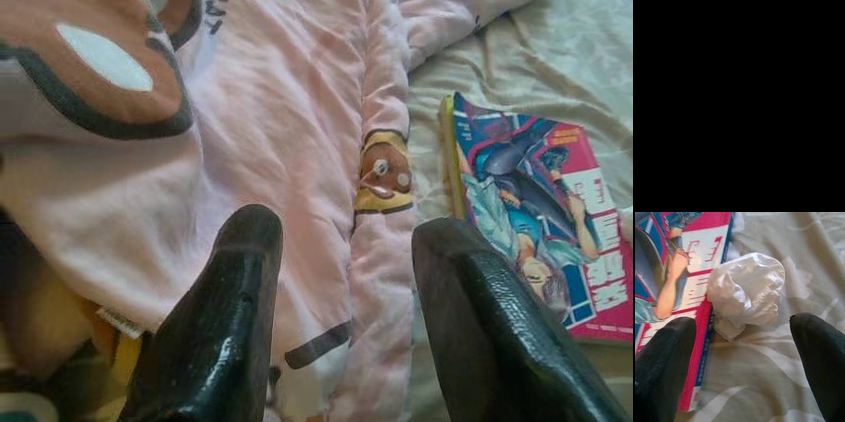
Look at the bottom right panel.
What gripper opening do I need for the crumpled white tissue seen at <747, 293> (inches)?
2.3 inches or so.

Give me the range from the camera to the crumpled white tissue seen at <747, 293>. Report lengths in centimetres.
Close to 12.5 centimetres.

